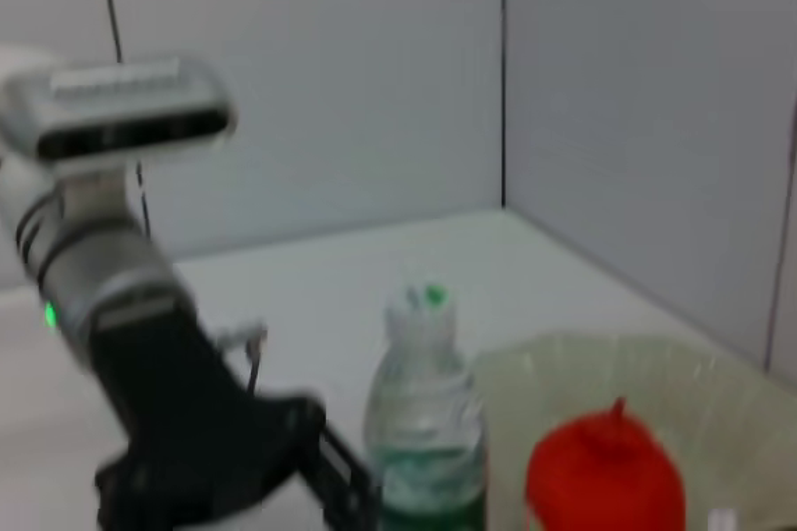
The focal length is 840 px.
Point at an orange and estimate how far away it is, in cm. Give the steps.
Pixel: (602, 475)
Endpoints: (528, 464), (673, 464)
Size in pixels = 673 − 528 = 145 px
True size ≈ 7.5 cm
Depth = focal length × true size / size in pixels = 840 × 7.5 / 145 = 43.4 cm
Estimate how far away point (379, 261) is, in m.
0.85
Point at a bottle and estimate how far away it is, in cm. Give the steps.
Pixel: (429, 434)
Endpoints: (365, 414), (480, 405)
Size in pixels = √((480 − 365)² + (414 − 405)²) = 115 px
True size ≈ 5.3 cm
Depth = focal length × true size / size in pixels = 840 × 5.3 / 115 = 38.7 cm
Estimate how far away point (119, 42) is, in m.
0.80
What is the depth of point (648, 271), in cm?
74.5
